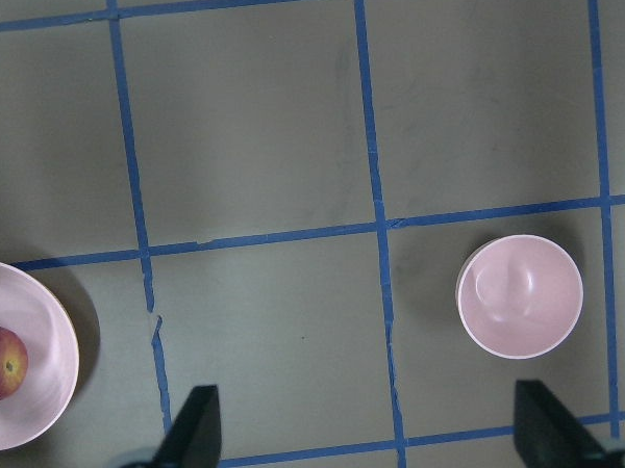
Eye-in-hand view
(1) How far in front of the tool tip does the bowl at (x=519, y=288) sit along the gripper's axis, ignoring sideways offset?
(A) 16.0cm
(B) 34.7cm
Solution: B
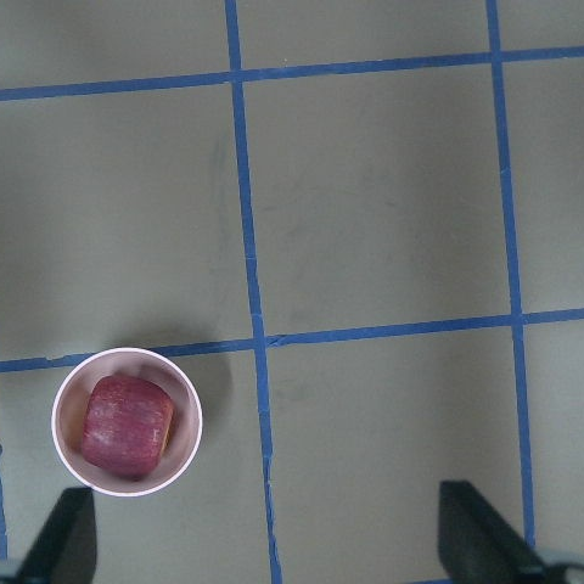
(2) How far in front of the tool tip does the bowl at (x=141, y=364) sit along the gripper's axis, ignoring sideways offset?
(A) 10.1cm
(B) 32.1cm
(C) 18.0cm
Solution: B
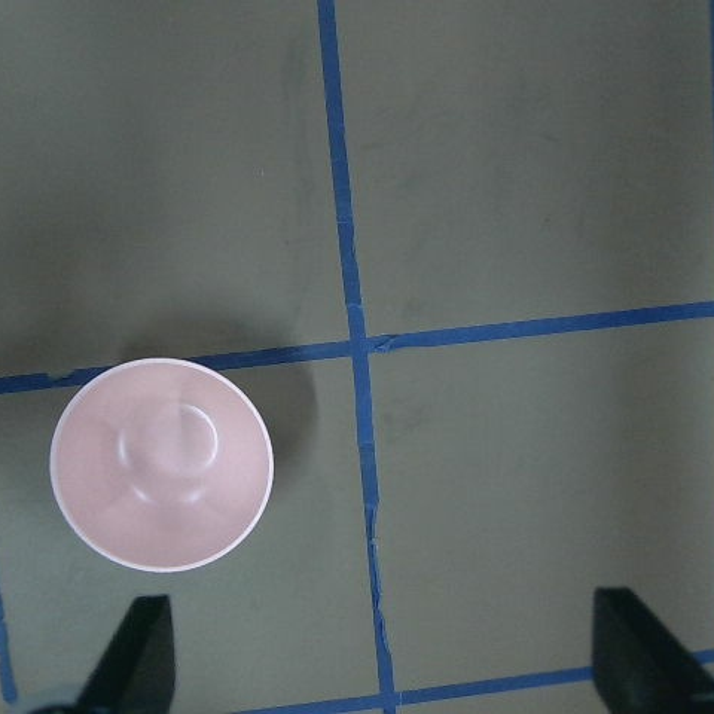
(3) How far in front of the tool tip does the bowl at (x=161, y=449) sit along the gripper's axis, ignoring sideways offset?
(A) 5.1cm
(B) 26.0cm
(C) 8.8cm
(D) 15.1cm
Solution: B
